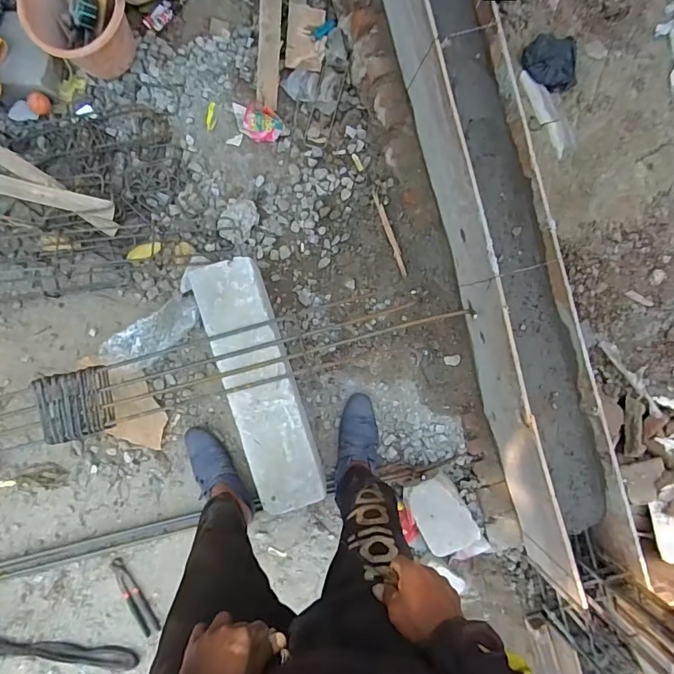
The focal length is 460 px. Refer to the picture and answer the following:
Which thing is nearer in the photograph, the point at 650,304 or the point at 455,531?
the point at 650,304

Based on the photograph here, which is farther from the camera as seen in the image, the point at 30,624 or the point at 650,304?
the point at 30,624

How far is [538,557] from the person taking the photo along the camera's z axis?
1160 millimetres

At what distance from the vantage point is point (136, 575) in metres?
1.24

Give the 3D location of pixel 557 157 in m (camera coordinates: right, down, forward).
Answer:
(0.525, -0.426, 1.091)

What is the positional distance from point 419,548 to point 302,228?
3.007ft

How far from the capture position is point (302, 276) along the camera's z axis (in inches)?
49.68

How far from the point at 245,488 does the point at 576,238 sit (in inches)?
40.79

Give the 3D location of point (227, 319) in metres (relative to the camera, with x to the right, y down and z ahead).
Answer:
(-0.255, -0.041, 1.067)

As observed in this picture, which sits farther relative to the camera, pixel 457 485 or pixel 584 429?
pixel 457 485

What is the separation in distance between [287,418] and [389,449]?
0.35 meters

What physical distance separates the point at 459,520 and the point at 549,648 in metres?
0.38

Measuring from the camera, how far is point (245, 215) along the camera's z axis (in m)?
1.24

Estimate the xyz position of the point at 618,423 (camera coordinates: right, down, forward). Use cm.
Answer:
(66.1, 20.2, 107.9)

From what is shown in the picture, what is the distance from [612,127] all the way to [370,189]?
1.942 feet

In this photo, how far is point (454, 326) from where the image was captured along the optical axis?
47.23 inches

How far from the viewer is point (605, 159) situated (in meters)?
1.08

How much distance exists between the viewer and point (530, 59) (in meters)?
1.07

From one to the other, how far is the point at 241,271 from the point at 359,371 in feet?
1.36

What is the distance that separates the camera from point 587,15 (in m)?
1.08

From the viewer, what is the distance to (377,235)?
49.14 inches
